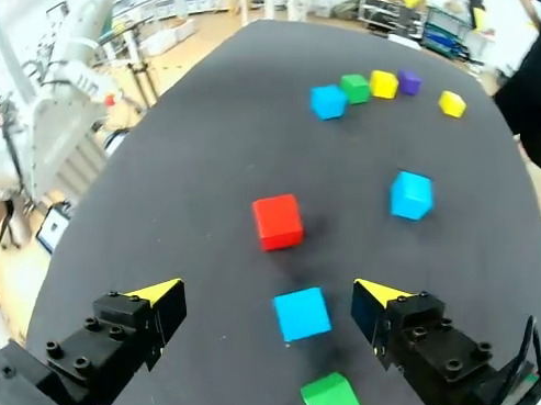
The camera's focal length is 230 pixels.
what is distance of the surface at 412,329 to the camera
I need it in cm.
approximately 5.5 cm
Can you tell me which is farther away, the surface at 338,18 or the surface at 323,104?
the surface at 338,18
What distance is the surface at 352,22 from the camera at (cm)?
approximately 269.0 cm
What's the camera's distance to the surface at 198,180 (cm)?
approximately 22.3 cm
